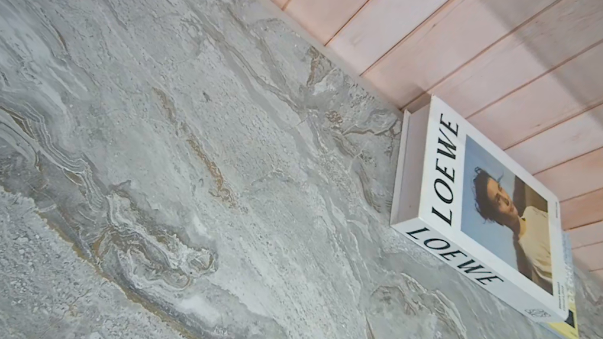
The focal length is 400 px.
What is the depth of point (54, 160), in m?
0.300
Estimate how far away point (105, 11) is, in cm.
35.9
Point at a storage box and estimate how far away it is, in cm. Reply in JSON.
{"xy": [474, 209], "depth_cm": 46.5}
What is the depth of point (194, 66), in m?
0.389
